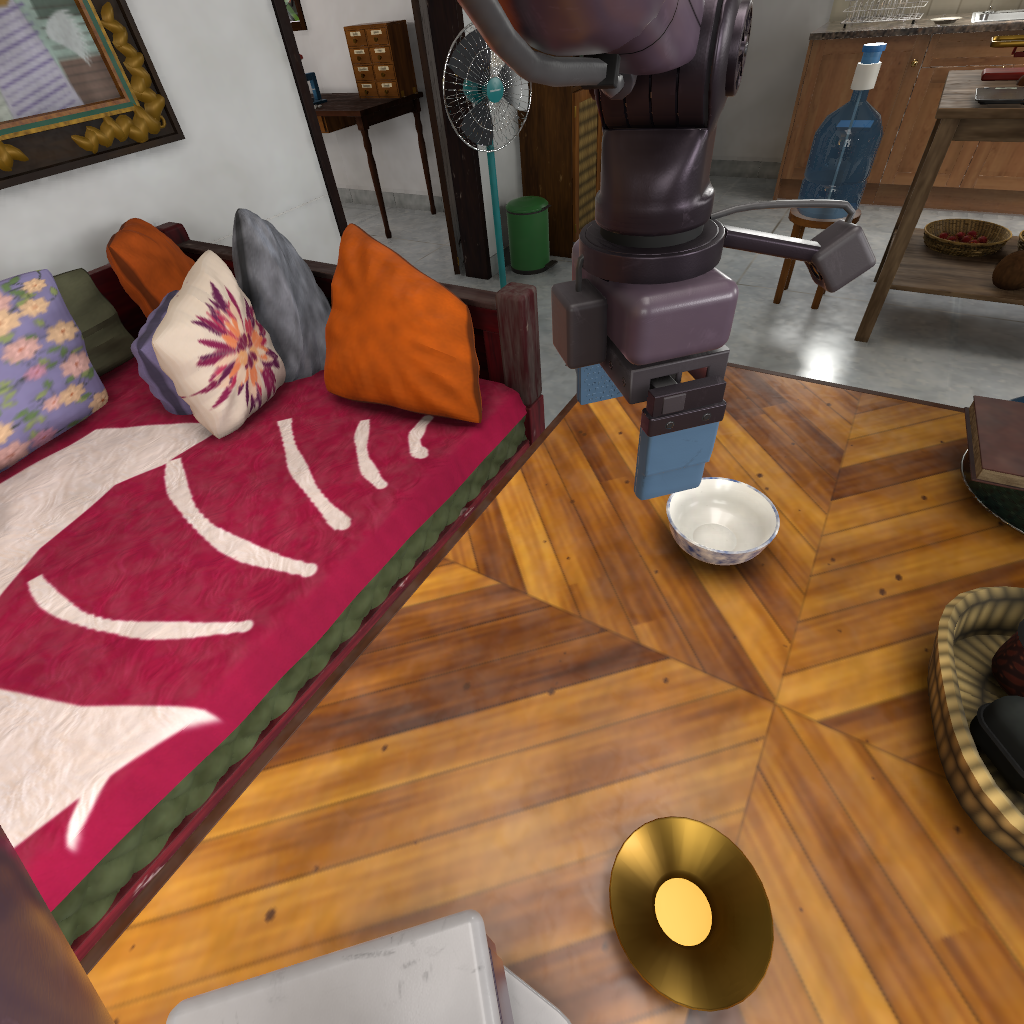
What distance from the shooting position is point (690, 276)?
0.246 metres

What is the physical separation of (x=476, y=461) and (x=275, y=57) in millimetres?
1756

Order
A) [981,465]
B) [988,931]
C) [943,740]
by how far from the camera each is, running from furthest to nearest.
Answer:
[981,465] → [943,740] → [988,931]

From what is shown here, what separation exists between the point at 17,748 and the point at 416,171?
461.6cm

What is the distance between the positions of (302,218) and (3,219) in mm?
960

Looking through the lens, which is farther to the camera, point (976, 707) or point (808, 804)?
point (976, 707)

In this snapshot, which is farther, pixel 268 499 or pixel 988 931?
pixel 268 499

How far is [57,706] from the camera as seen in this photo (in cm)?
77.9

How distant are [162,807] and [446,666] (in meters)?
0.504

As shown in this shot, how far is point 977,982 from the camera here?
386 mm

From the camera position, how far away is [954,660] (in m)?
0.494

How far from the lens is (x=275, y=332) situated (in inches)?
52.20

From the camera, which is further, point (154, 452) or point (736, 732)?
point (154, 452)

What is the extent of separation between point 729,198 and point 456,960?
4.774m

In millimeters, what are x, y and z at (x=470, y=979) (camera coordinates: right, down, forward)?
(-22, 244, 278)

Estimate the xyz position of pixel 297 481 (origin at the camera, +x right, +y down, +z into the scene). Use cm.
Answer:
(-44.0, -6.3, 109.0)

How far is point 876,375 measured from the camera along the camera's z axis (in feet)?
7.282

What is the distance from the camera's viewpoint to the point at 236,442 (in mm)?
1209

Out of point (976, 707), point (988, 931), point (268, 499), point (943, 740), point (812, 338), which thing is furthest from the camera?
point (812, 338)

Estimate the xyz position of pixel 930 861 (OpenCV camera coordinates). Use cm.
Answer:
(34.5, 28.8, 43.8)

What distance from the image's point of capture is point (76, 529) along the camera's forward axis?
104.6 centimetres

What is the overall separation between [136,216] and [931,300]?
11.068 ft

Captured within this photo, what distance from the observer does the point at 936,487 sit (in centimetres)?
72.8
